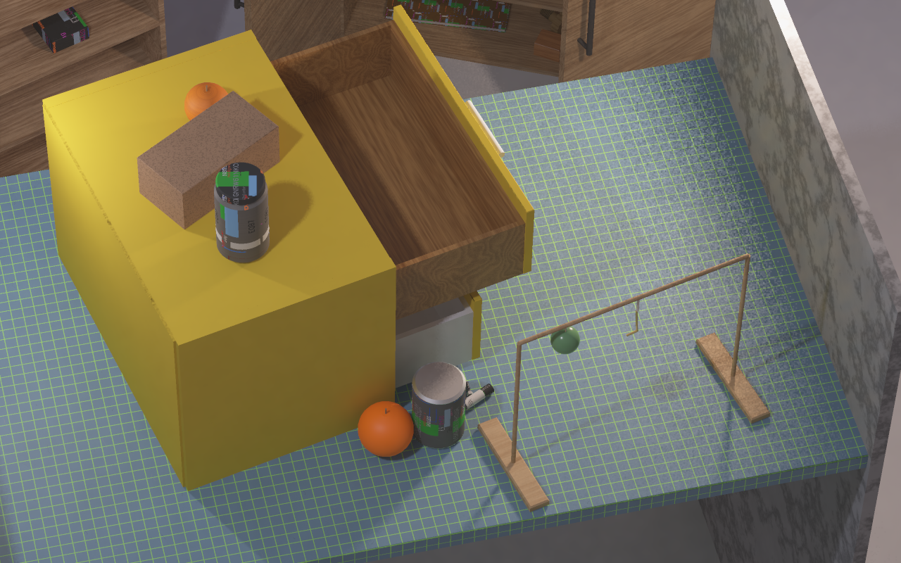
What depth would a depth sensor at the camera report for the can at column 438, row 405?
roughly 4.95 m
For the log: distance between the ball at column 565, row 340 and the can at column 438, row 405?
roughly 0.23 m
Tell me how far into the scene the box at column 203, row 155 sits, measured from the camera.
roughly 4.84 m
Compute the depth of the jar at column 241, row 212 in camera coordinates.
roughly 4.73 m
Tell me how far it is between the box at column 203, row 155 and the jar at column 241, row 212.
roughly 0.15 m
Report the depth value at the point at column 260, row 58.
roughly 5.05 m
